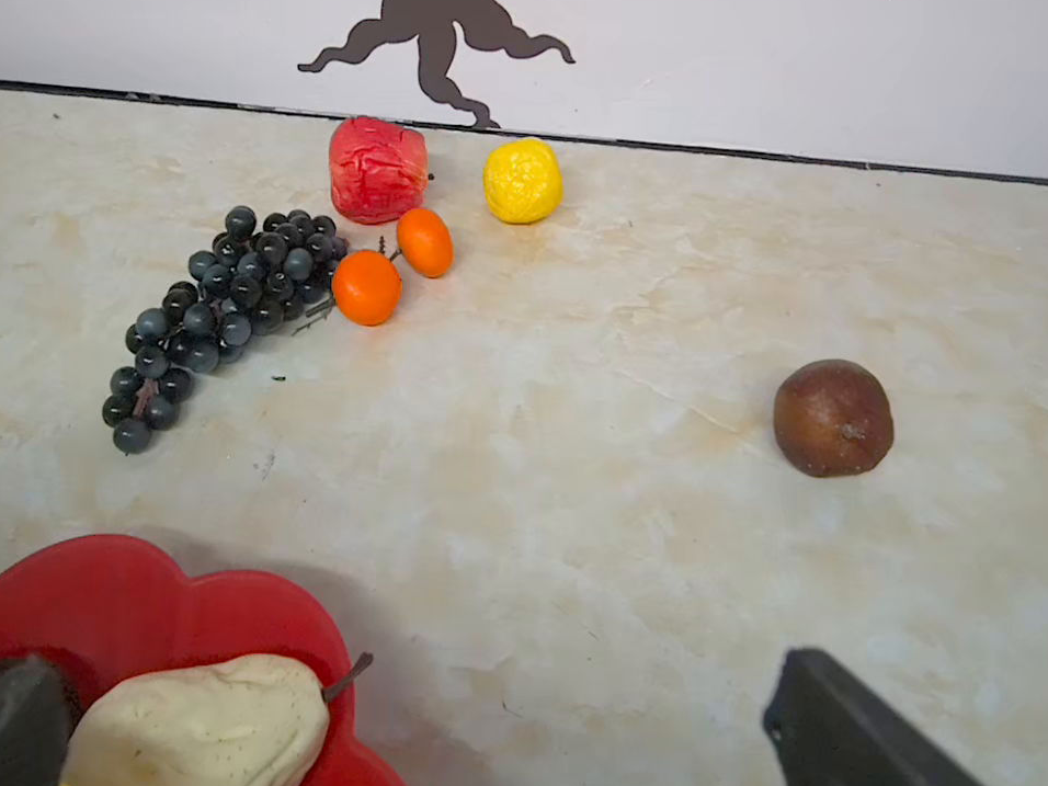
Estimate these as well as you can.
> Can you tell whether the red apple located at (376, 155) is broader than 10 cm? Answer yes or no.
no
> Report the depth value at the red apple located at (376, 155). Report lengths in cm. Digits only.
49.8
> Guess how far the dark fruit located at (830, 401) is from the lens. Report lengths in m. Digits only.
0.341
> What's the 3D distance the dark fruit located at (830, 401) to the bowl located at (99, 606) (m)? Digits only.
0.330
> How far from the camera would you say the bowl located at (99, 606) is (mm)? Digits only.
295
